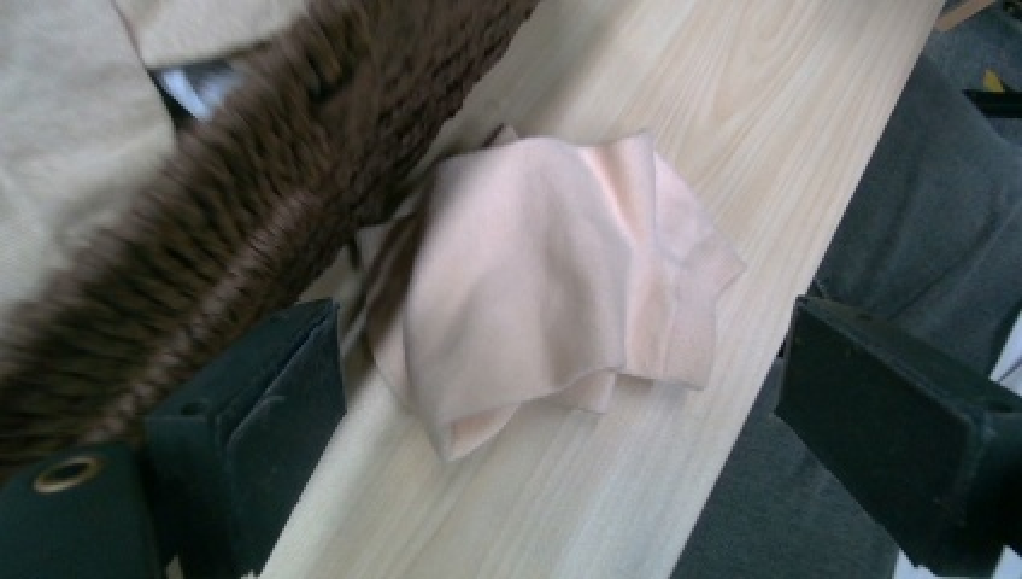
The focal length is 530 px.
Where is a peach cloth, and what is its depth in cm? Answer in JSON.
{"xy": [550, 278], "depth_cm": 16.5}
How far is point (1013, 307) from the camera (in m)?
0.315
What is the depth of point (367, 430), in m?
0.171
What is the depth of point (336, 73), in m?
0.085
